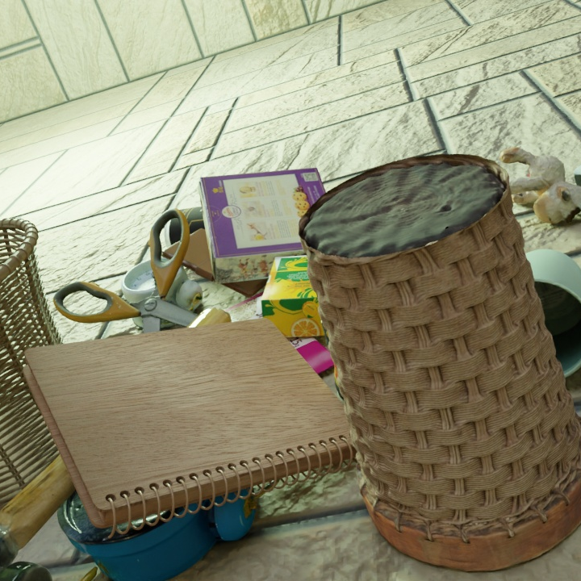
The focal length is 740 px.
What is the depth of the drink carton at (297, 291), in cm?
74.0
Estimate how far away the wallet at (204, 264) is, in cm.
85.8
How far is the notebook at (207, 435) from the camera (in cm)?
54.0
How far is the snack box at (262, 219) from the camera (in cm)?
85.1
